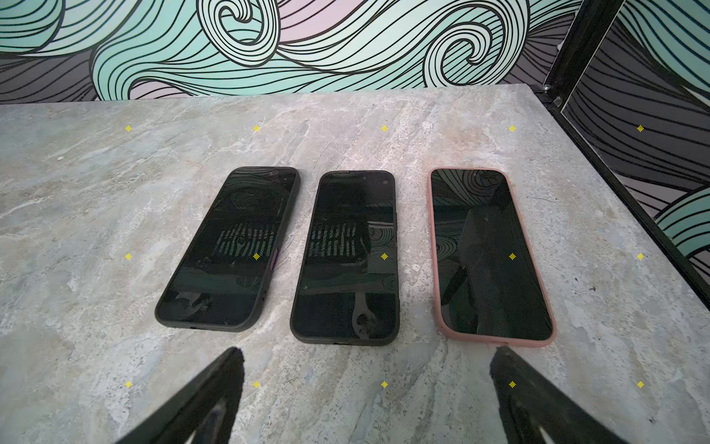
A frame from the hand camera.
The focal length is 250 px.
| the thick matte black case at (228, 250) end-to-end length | 0.153 m |
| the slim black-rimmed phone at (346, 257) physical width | 0.075 m |
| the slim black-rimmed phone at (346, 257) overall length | 0.151 m |
